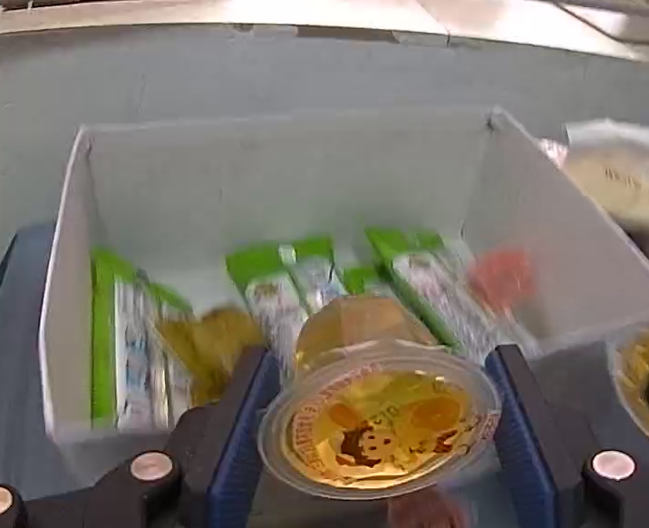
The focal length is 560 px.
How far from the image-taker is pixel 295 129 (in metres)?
0.343

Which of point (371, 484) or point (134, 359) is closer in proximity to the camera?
point (371, 484)

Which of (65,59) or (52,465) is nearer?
(52,465)

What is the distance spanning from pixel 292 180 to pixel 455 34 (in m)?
0.237

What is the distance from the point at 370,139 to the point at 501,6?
0.346 metres

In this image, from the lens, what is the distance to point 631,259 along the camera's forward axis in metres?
0.269

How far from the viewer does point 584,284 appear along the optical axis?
0.308m

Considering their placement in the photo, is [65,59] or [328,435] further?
[65,59]

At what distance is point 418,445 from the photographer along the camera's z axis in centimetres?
10.4

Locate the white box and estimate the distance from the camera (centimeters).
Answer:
[575,241], 31.3 centimeters

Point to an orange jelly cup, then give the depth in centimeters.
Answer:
(380, 429), 10.1 centimeters

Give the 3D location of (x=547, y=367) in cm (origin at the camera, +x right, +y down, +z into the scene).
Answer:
(9.4, 4.6, 22.3)

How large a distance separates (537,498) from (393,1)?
0.544m

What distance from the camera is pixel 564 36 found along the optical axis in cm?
52.4

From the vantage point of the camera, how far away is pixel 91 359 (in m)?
0.262

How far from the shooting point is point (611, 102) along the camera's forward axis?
542 millimetres

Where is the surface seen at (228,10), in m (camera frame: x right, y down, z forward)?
(-0.090, -0.223, 0.458)

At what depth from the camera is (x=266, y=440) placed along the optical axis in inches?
4.00

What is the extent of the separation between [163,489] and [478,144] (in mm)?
360
